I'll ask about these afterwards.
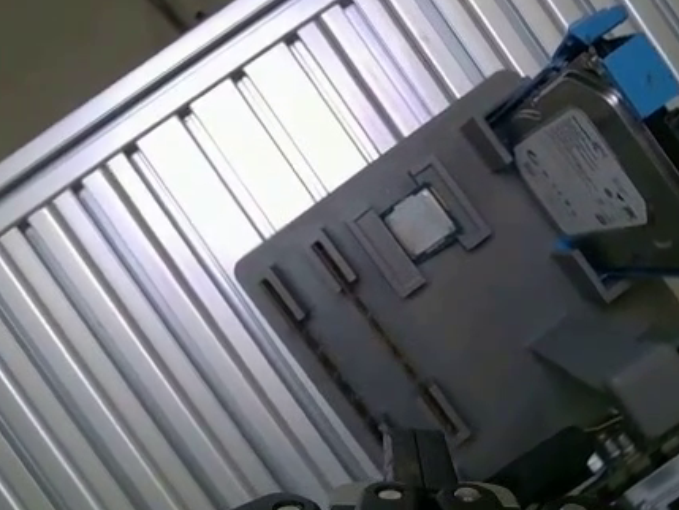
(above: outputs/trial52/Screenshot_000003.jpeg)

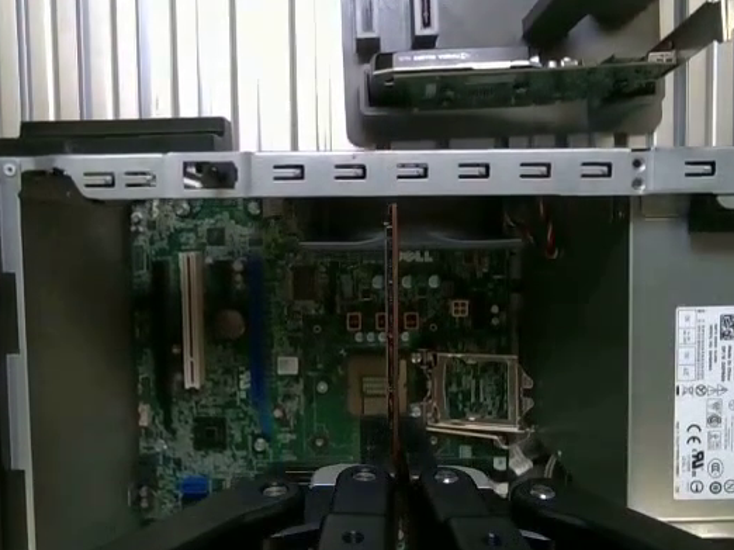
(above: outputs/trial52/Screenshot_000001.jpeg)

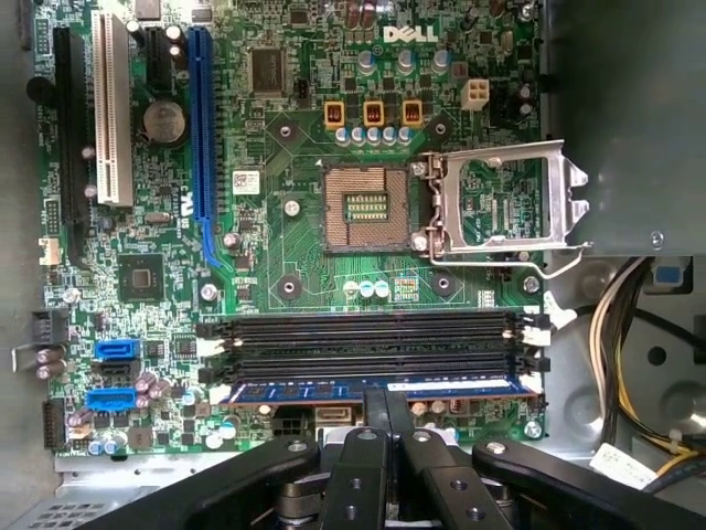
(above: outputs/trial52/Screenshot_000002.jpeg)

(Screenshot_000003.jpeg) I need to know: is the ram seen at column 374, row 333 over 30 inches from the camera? No.
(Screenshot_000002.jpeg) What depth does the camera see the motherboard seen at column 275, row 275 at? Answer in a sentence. That's 8.4 inches.
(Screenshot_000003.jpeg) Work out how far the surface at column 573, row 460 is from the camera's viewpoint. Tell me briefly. Approximately 11.9 inches.
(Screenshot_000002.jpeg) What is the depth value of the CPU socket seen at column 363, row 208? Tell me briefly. 8.3 inches from the camera.
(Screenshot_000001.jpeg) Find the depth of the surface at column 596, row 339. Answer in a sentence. Its depth is about 9.9 inches.
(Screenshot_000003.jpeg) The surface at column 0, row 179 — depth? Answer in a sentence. It's roughly 15.0 inches from the lens.
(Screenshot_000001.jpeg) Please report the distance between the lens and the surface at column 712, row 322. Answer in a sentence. I'd estimate 8.7 inches.
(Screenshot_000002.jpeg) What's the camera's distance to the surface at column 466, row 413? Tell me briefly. Close to 8.3 inches.
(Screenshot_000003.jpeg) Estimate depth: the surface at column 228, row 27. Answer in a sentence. I'd say 14.8 inches.
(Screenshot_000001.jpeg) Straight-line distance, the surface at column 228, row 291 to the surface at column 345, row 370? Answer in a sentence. That's roughly 3.6 inches.
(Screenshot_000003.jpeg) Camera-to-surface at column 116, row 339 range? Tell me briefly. Approximately 15.1 inches.
